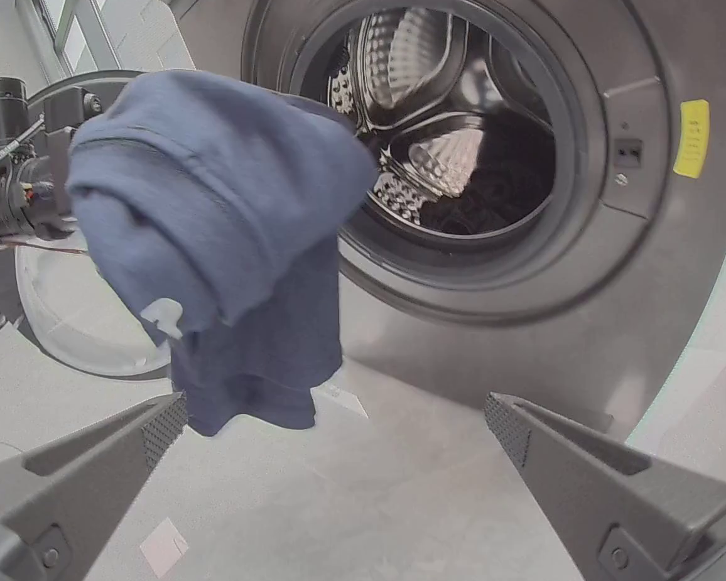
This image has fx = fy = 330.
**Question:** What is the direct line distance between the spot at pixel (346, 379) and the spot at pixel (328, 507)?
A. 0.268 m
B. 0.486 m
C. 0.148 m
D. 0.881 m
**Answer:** A

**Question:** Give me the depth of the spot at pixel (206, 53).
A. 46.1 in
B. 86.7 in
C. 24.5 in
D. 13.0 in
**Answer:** D

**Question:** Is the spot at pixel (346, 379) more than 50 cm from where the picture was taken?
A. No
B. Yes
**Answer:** B

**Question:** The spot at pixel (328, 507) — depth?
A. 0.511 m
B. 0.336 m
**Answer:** A

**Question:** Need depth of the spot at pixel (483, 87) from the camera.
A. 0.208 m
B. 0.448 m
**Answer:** B

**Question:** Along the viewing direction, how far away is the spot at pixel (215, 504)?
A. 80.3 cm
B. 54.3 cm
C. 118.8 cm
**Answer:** B

